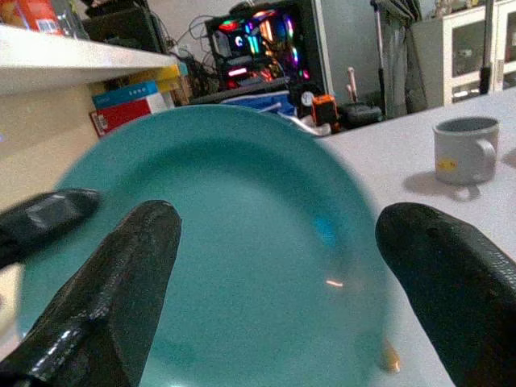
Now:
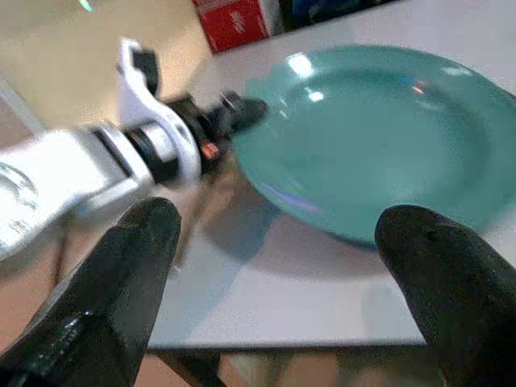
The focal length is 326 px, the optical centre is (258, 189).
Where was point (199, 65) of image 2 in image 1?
hidden
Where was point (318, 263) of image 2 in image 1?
out of view
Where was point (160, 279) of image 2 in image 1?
on the gripper
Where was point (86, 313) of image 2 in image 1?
on the gripper
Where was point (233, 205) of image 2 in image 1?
hidden
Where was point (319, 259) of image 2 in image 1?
out of view
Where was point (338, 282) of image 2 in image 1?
out of view
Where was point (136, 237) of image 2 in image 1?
on the gripper
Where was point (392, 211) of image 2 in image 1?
on the gripper
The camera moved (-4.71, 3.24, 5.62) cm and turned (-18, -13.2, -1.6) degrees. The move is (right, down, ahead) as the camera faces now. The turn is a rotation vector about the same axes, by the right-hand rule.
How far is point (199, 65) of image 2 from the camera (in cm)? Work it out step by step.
In image 1: hidden, so can't triangulate
Depth ≈ 71.0 cm
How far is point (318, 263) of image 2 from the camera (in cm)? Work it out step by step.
In image 1: out of view, so can't triangulate
Depth ≈ 22.2 cm
